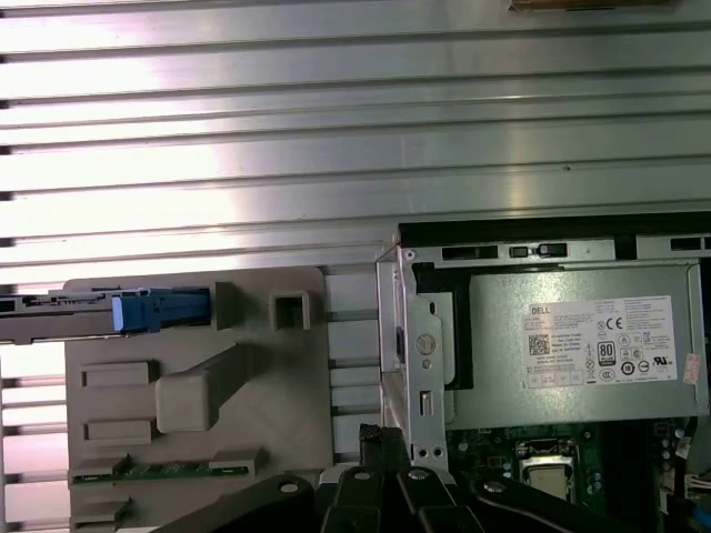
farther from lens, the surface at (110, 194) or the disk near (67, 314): The surface at (110, 194).
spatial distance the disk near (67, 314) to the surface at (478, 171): 318 mm.
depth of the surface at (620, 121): 385 mm.
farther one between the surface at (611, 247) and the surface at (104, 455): The surface at (104, 455).
